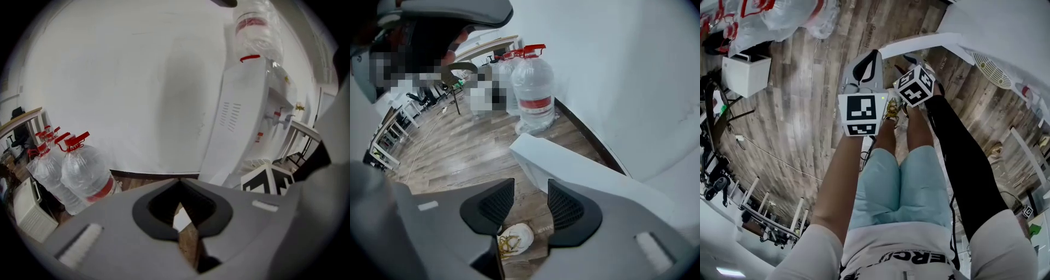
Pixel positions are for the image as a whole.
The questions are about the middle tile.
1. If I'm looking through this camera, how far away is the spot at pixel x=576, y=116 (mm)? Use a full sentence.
Looking through the camera, the spot at pixel x=576, y=116 is about 560 mm away.
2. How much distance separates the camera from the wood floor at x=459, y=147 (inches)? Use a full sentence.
In this image, the depth of the wood floor at x=459, y=147 is roughly 28.7 in.
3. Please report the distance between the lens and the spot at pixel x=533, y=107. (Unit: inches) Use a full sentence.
From the lens, the spot at pixel x=533, y=107 is about 20.2 in away.
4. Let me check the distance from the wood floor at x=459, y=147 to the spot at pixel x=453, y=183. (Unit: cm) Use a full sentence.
A string stretched from the wood floor at x=459, y=147 to the spot at pixel x=453, y=183 would measure 32.5 cm.
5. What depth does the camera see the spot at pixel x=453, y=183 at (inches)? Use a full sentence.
The spot at pixel x=453, y=183 has a depth from the camera of 20.7 in.
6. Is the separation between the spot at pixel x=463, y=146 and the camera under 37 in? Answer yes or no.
yes
